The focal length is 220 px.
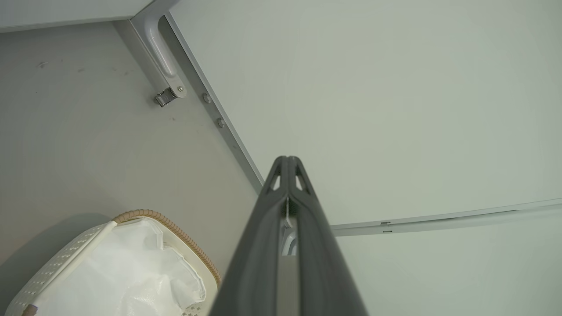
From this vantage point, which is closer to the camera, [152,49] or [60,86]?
[60,86]

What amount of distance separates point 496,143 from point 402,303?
1026 millimetres

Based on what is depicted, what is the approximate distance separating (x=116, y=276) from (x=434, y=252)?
107.2 cm

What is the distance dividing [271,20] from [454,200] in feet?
2.61

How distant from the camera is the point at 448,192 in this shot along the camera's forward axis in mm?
683

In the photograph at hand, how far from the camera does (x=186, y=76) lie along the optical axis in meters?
0.70

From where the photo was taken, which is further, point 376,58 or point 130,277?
point 376,58

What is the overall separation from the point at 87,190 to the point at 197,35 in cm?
46.9

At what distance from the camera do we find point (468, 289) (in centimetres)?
94.0

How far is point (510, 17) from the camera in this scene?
406 mm

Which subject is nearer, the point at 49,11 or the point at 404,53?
the point at 49,11

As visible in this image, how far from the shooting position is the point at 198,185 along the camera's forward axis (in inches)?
25.58

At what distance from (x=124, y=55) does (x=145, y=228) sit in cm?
43.5

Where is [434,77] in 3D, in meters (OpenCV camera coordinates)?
(0.371, -0.177, 0.509)

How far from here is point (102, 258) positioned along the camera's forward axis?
0.34 m

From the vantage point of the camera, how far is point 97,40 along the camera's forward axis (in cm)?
46.7

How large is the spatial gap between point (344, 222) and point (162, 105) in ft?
2.56

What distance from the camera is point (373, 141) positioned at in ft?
2.13

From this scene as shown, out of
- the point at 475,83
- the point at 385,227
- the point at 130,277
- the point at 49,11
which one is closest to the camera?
the point at 49,11

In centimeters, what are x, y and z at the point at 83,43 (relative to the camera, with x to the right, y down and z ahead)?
(-42.7, -23.0, 44.0)

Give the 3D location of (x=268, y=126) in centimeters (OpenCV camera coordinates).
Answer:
(-4.3, -8.0, 71.0)

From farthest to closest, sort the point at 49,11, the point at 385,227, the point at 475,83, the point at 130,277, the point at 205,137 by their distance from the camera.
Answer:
the point at 385,227, the point at 205,137, the point at 475,83, the point at 130,277, the point at 49,11

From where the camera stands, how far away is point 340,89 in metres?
0.59
